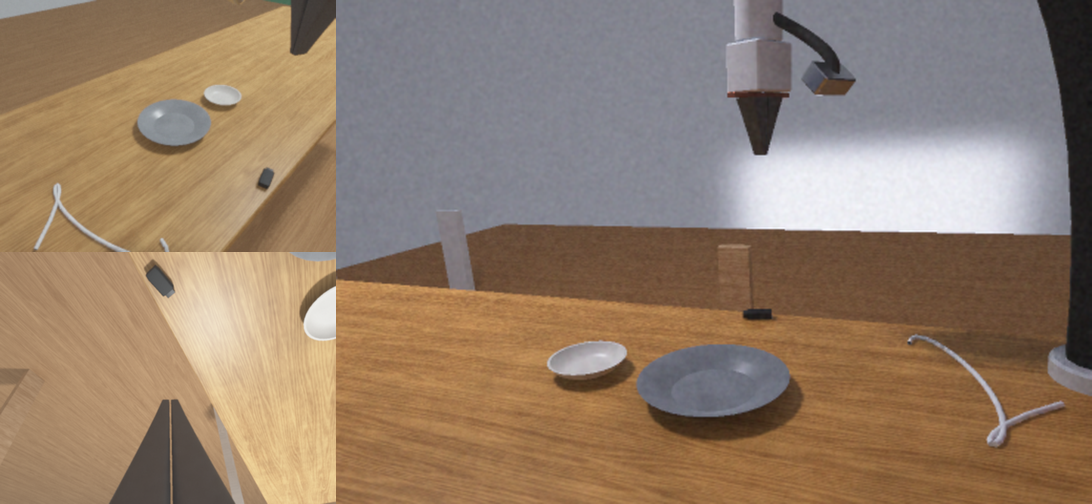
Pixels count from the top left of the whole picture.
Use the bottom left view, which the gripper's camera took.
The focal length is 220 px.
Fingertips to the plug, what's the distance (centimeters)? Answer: About 22 cm
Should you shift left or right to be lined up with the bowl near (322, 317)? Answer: Right
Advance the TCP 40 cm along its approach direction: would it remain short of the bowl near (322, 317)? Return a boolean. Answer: False
